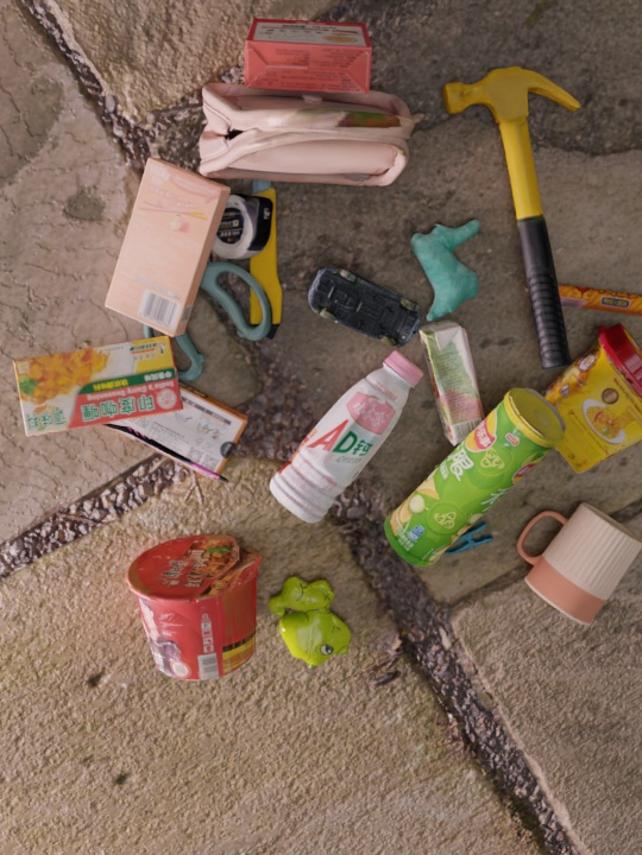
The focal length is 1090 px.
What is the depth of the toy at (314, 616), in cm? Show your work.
Opposite edges: (290, 577), (326, 660)
True span across the line of sight ≈ 10.0 cm
Span in pixels = √((326 − 290)² + (660 − 577)²) = 90 px
Depth = focal length × true span ÷ span in pixels = 1090 × 10.0 ÷ 90 = 121.1 cm
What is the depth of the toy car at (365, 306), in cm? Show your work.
Opposite edges: (310, 283), (420, 327)
True span across the line of sight ≈ 12.1 cm
Span in pixels = √((420 − 310)² + (327 − 283)²) = 118 px
Depth = focal length × true span ÷ span in pixels = 1090 × 12.1 ÷ 118 = 111.8 cm
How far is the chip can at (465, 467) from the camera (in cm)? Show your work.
Opposite edges: (396, 553), (548, 401)
True span across the line of sight ≈ 21.9 cm
Span in pixels = √((548 − 396)² + (553 − 401)²) = 215 px
Depth = focal length × true span ÷ span in pixels = 1090 × 21.9 ÷ 215 = 111.0 cm
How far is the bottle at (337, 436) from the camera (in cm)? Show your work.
Opposite edges: (409, 360), (287, 510)
True span across the line of sight ≈ 20.1 cm
Span in pixels = √((409 − 287)² + (510 − 360)²) = 193 px
Depth = focal length × true span ÷ span in pixels = 1090 × 20.1 ÷ 193 = 113.5 cm
